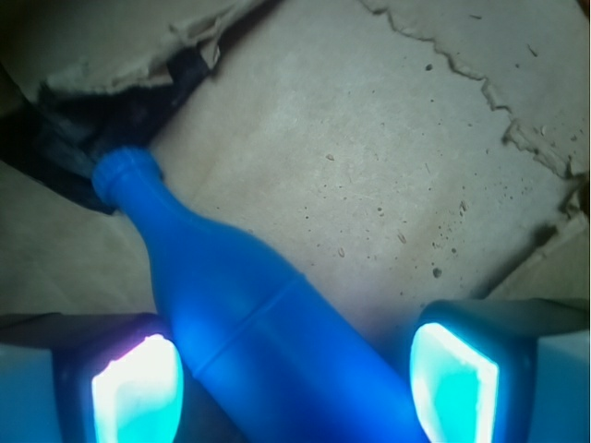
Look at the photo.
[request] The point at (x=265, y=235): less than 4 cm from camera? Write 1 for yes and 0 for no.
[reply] 0
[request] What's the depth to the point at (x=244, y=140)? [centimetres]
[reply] 9.3
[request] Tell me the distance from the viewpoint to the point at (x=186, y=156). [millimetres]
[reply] 97
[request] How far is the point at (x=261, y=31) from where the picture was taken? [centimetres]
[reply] 9.3
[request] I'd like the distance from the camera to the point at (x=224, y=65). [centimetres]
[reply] 9.5
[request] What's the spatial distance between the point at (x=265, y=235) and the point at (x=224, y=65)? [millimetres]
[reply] 56
